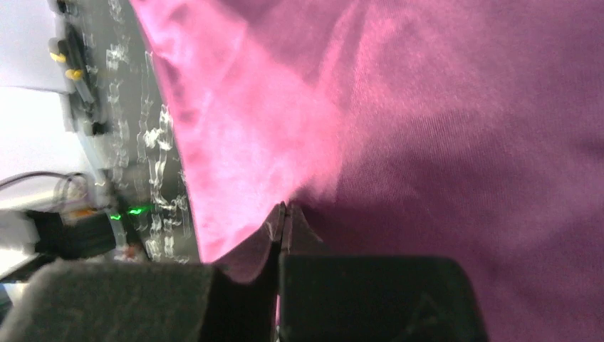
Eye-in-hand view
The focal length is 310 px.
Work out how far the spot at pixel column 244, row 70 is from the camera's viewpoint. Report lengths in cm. 15.5 centimeters
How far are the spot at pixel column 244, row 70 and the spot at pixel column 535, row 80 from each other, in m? 0.121 meters
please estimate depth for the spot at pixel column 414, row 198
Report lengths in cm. 10.5 centimeters
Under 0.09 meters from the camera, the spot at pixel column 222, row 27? no
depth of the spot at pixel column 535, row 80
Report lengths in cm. 7.4 centimeters
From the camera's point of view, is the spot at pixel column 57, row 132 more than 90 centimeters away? no
